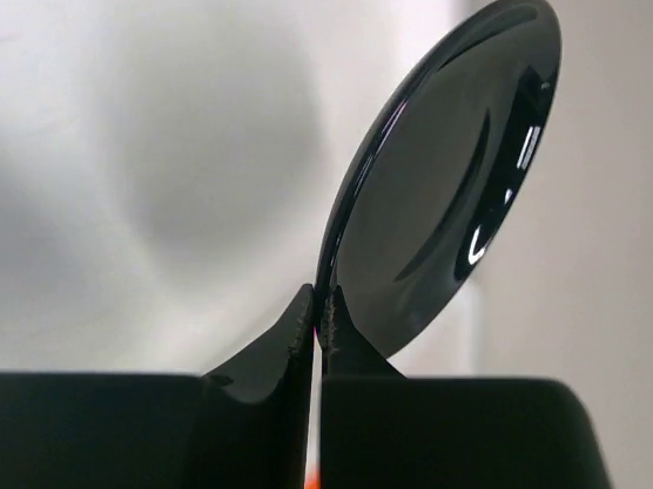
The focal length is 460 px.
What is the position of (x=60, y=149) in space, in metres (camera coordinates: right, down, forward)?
(-0.122, -0.044, 0.214)

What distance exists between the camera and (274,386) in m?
0.07

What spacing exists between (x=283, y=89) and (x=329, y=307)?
209mm

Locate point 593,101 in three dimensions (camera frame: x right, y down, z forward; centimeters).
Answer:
(24.2, -13.0, 40.7)

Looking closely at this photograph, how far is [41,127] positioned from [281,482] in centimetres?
20.2

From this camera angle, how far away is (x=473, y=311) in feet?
2.32

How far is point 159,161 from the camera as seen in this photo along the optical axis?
0.25 m

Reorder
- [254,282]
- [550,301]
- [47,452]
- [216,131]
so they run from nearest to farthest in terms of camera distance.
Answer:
[47,452] → [216,131] → [254,282] → [550,301]

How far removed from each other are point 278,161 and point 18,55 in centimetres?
15.5

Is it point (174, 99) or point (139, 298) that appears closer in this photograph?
point (174, 99)

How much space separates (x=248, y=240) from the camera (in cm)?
31.6

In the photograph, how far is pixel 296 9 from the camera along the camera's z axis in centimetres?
28.0

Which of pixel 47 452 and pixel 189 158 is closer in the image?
pixel 47 452

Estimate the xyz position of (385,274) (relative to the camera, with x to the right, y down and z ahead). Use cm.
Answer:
(2.4, 1.2, 18.5)

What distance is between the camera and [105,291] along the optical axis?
254 mm

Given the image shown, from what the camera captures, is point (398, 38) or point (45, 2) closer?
point (45, 2)

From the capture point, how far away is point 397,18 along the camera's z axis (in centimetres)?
34.8

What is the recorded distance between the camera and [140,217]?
0.832ft

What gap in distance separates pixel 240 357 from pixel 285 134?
239 mm

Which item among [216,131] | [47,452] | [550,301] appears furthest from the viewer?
[550,301]

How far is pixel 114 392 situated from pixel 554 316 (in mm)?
652

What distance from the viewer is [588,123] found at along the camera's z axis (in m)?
0.42

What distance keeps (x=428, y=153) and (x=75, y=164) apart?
166mm
